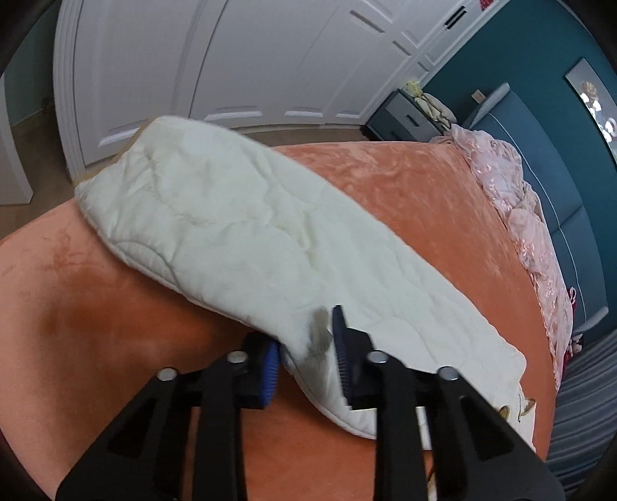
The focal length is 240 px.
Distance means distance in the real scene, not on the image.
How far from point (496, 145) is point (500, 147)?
0.024 metres

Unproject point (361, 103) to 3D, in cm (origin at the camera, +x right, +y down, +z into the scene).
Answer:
(33.0, -90.2, 122.7)

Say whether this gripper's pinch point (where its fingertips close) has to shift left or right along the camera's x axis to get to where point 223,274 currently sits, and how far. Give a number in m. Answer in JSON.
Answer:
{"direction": "left", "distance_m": 0.039}

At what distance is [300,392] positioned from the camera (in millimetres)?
117

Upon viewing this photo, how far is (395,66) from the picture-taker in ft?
3.270

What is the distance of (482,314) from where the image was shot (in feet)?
0.964

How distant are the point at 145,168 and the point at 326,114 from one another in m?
1.274

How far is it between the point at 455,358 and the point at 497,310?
29.1cm

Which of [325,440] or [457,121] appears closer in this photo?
[325,440]

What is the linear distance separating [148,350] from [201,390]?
0.049 m

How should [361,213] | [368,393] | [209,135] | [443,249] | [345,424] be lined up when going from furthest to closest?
[443,249]
[361,213]
[209,135]
[345,424]
[368,393]

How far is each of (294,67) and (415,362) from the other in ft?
3.262

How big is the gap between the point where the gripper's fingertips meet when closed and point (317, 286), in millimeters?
17

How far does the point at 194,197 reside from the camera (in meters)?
0.119

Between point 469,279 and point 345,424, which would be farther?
point 469,279

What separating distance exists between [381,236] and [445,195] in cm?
33.7

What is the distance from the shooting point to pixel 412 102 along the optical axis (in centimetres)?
117.8

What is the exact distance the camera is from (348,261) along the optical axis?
0.504 feet

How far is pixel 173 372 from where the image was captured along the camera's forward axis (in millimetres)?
63

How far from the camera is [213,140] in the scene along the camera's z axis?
0.469ft

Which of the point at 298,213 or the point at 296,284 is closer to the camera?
the point at 296,284

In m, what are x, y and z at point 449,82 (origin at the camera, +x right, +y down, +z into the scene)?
(1.022, -1.218, 1.155)

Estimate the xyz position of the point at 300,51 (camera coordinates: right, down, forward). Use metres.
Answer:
(-0.028, -0.745, 0.654)

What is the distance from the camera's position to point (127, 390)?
7.4cm

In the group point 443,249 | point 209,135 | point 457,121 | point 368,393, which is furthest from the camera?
point 457,121

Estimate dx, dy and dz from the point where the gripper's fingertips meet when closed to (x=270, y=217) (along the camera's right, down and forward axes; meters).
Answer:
(-0.022, -0.055, 0.008)

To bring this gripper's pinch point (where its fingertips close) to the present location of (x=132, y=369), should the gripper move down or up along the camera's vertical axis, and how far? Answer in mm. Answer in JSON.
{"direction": "down", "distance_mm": 22}
